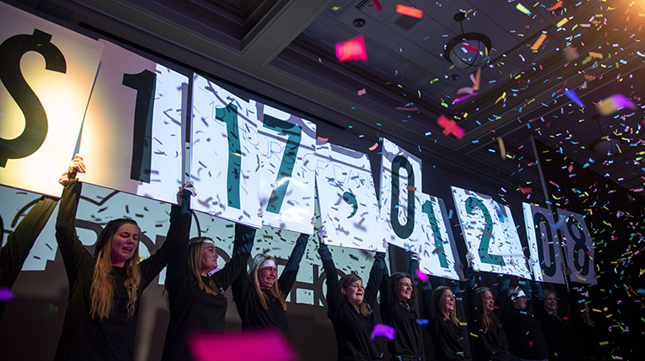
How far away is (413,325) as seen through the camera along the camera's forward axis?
355 cm

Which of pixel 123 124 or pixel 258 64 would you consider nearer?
pixel 123 124

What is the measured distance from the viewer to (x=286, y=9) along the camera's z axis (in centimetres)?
328

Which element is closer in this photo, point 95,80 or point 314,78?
point 95,80

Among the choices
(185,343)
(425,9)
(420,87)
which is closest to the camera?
(185,343)

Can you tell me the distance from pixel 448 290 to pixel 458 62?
2.04 metres

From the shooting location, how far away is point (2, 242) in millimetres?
2258

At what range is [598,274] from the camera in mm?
5133

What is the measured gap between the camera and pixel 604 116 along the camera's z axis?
5.30 metres

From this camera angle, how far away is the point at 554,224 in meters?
5.00

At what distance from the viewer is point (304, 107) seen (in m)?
4.31

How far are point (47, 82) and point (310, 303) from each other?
7.80 feet

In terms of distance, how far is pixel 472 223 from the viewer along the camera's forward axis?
4.40 m

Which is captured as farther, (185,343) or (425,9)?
(425,9)

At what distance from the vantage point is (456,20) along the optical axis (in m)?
3.88

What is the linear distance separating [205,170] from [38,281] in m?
1.12

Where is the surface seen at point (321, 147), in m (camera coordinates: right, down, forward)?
(-0.01, -0.27, 3.57)

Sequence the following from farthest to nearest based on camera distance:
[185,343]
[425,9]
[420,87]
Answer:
[420,87] → [425,9] → [185,343]

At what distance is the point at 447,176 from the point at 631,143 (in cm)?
260

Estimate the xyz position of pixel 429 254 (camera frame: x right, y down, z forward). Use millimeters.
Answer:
(947, 658, 3918)

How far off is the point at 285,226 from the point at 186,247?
64cm

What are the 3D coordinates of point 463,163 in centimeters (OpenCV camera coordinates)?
(181, -21, 568)

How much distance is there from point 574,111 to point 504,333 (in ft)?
8.88
